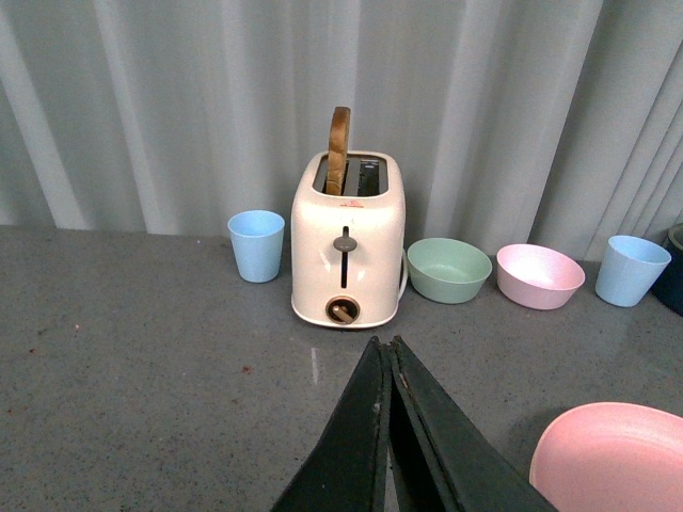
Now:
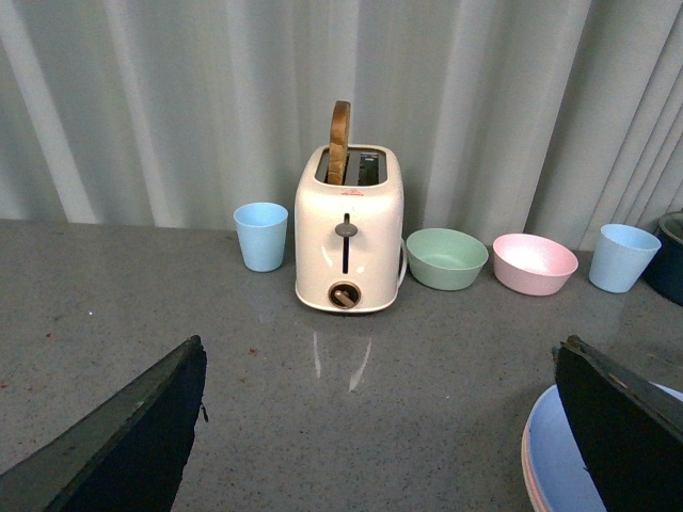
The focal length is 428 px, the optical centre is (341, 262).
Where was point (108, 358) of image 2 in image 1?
[94, 377]
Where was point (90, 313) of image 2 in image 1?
[76, 326]
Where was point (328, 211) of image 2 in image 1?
[326, 224]
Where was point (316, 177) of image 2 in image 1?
[314, 186]
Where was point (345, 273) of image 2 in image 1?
[343, 288]
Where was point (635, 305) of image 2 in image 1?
[643, 320]
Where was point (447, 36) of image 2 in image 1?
[451, 39]
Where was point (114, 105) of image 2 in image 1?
[104, 107]
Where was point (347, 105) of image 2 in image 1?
[347, 110]
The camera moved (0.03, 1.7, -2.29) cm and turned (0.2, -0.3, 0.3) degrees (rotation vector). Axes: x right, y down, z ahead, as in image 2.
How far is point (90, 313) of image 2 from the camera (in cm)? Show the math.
In image 1: (76, 326)
Lens distortion: small
Corrected for the turn = (76, 326) rotated by (-0.2, 0.3, -0.3) degrees = (79, 329)
Parallax in y = 329 - 313 = 16 px
Pixels from centre = 329 - 262 = 67 px
Depth = (focal length * move down - pixels from centre * move ahead) / parallax = (428 * 1.7 - 67 * (-2.29)) / 16 = (727.6 - (-153.43)) / 16 = 881.03 / 16 = 55.1 cm
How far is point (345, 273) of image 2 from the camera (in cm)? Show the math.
In image 1: (343, 288)
Lens distortion: small
Corrected for the turn = (343, 288) rotated by (-0.2, 0.3, -0.3) degrees = (345, 289)
Parallax in y = 289 - 273 = 16 px
Pixels from centre = 289 - 262 = 27 px
Depth = (focal length * move down - pixels from centre * move ahead) / parallax = (428 * 1.7 - 27 * (-2.29)) / 16 = (727.6 - (-61.83)) / 16 = 789.43 / 16 = 49.3 cm
